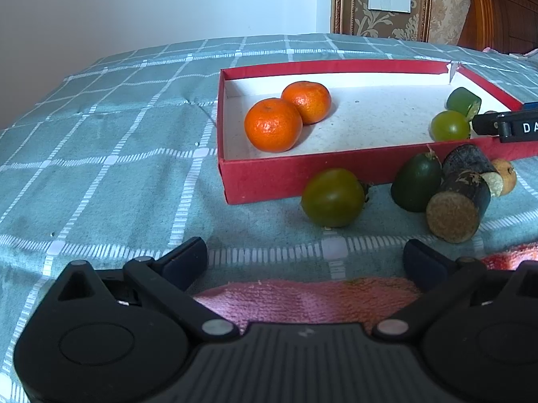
(1) Sweeping the green round fruit @ x=450, y=125 closer to the green tomato-like fruit @ x=333, y=197: fingers go on which side of the green round fruit @ x=450, y=125, left or right, in the camera view? Answer in JSON.
Solution: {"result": "right"}
(2) Suppose two grippers wait at opposite side edges of the image. Which one, left or right, has the shorter reach to the green checked cover @ x=113, y=140? Answer in JSON.
Solution: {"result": "left"}
(3) To stack the green tomato-like fruit @ x=333, y=197 on top of the green round fruit @ x=450, y=125, which way across the picture must the green tomato-like fruit @ x=333, y=197 be moved, left or right? Answer in JSON.
Solution: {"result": "right"}
